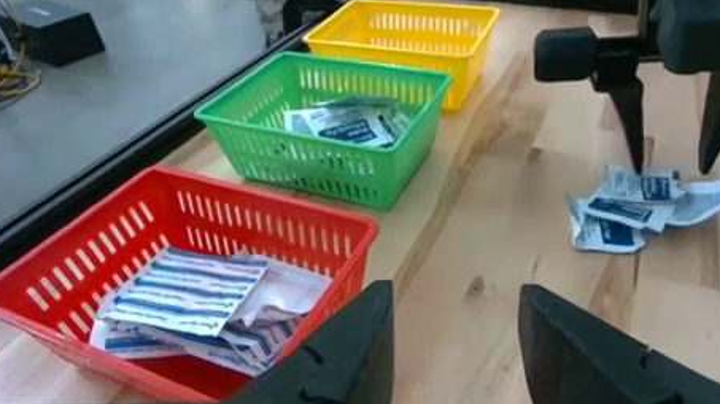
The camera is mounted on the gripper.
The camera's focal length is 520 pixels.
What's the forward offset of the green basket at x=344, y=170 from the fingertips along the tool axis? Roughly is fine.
22 centimetres
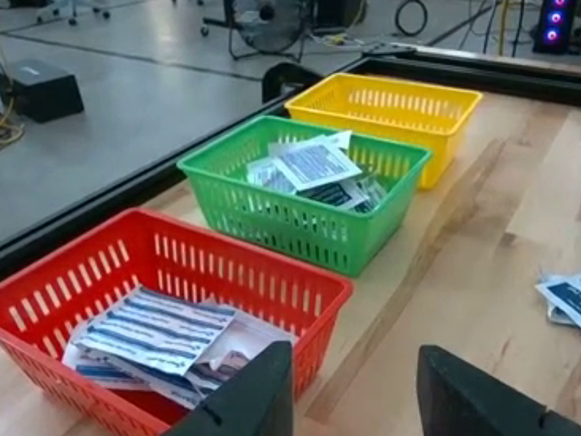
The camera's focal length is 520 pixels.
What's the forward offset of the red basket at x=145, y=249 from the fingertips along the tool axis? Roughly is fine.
20 centimetres
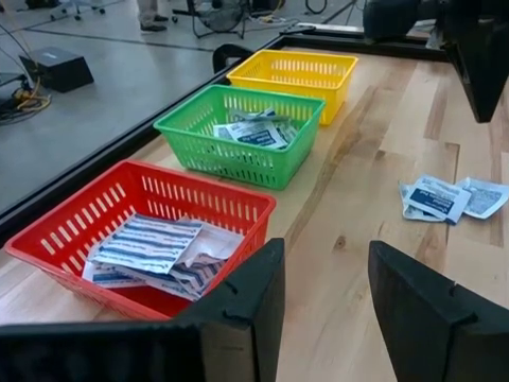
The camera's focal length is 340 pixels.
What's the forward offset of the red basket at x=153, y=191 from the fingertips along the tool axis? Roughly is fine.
19 centimetres
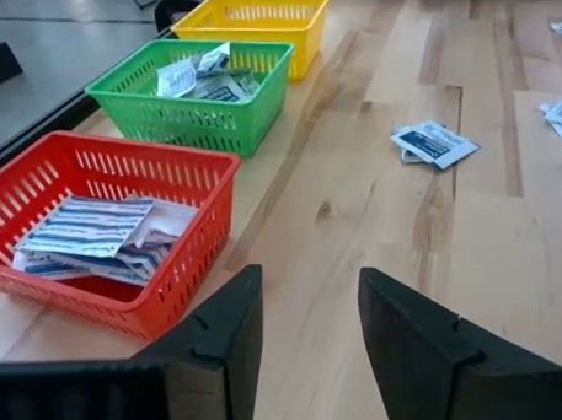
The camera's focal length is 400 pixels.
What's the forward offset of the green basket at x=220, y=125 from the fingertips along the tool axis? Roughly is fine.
22 centimetres
